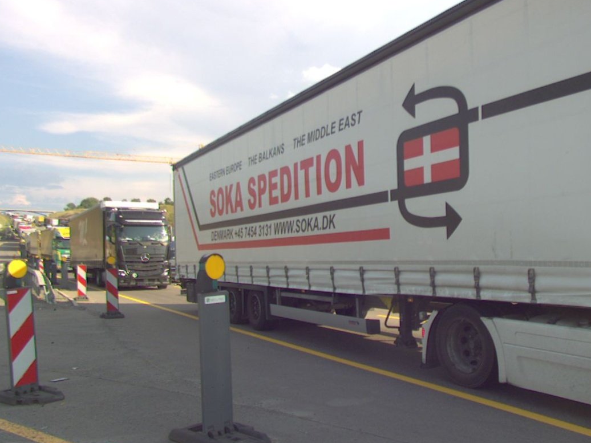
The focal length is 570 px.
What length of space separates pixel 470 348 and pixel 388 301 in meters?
1.60

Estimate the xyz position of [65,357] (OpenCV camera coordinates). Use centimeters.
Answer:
(-361, 209, 912)

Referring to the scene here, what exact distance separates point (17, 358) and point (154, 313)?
677cm

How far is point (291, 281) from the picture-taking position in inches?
378

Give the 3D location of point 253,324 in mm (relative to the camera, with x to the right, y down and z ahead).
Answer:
(-835, 1967, 11152)

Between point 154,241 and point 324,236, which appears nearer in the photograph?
point 324,236

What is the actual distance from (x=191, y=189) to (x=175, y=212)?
1671mm

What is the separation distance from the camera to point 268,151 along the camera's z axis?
10.3m

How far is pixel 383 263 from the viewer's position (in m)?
7.21

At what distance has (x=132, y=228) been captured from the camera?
85.1 feet

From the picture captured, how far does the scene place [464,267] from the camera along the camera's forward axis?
590 cm

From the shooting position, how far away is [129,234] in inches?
1096

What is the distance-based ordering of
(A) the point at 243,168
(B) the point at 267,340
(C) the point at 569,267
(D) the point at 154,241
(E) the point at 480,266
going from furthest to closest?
(D) the point at 154,241, (A) the point at 243,168, (B) the point at 267,340, (E) the point at 480,266, (C) the point at 569,267

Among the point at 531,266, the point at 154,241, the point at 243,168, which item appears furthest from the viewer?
the point at 154,241

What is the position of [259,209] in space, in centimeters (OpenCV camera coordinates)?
(-66, -21, 1068)

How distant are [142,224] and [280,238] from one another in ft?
57.5

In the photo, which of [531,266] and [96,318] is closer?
[531,266]

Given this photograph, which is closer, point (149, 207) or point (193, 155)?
point (193, 155)

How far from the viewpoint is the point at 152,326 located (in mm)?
12765

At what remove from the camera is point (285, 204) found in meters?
9.72

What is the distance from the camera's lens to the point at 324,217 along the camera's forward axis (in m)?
8.48

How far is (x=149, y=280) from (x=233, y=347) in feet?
56.8

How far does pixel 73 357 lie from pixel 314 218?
4.38 meters
